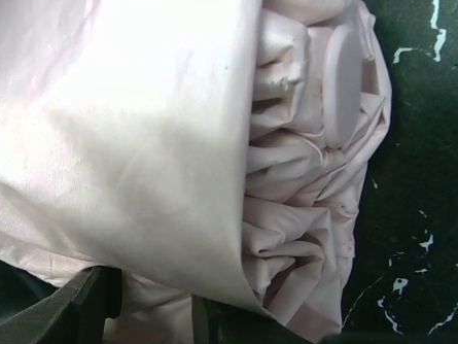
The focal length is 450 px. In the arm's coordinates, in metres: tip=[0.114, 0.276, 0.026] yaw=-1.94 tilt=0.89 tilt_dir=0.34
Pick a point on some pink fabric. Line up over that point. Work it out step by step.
Pink fabric: at (135, 139)
Where the gripper would land: (177, 258)
Offset right in the picture: about 0.037 m (as if seen from straight overhead; perspective puts the point's pixel left of the landing spot)
Offset up in the picture: about 0.046 m
Picture right, in the arm's axes = (cos(yaw), sin(yaw)) = (cos(-1.94), sin(-1.94)) = (-0.361, -0.933)
Picture up, in the arm's axes = (-sin(yaw), cos(yaw)) = (0.933, -0.361)
Move = offset right * picture right + offset up * picture up = 0.037 * (-0.361, -0.933) + 0.046 * (0.933, -0.361) = (0.030, -0.051) m
New position = tip + move = (0.114, 0.276) + (0.030, -0.051) = (0.144, 0.225) m
Distance to move = sqrt(0.030^2 + (-0.051)^2) = 0.059 m
Lined up before the move (within 0.02 m)? 0.059 >= 0.02, so no
